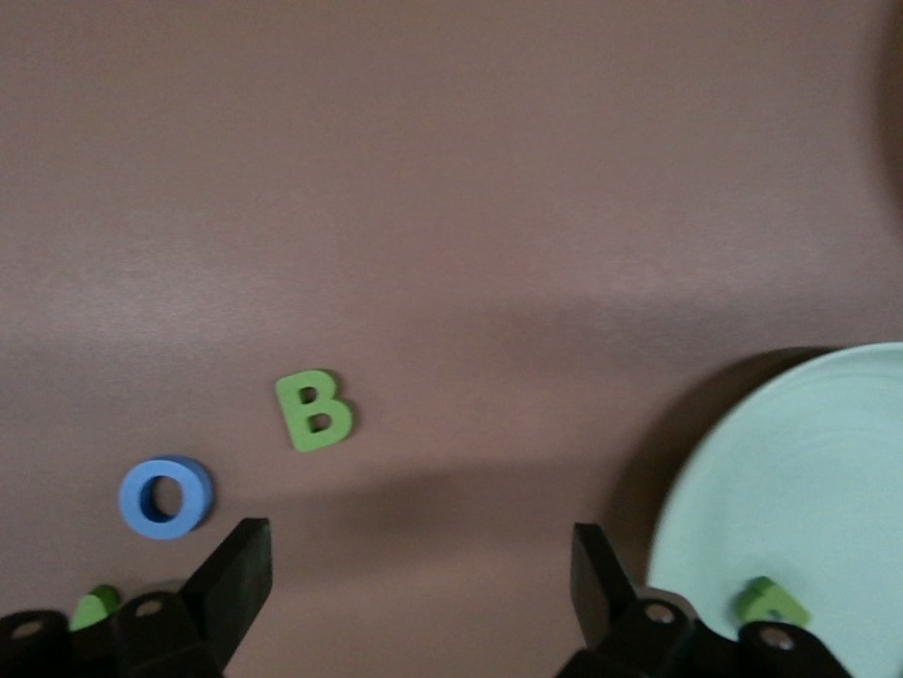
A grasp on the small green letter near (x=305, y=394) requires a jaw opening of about 0.023 m.
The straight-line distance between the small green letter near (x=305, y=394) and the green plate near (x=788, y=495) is 0.210 m.
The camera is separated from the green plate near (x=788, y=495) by 0.234 m.
